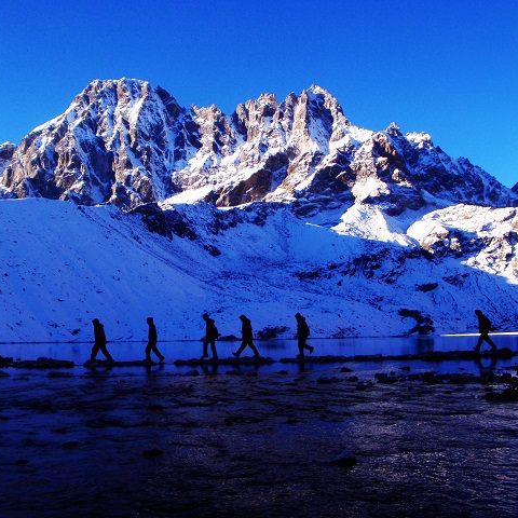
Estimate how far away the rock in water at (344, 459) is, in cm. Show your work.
Edges: (331, 460), (358, 460)
Actual size ≈ 34.6 cm
Apparent size = 358 − 331 = 27 px
Focal length ≈ 560 px
Depth = focal length × actual size ÷ apparent size = 560 × 34.6 ÷ 27 = 717.6 cm
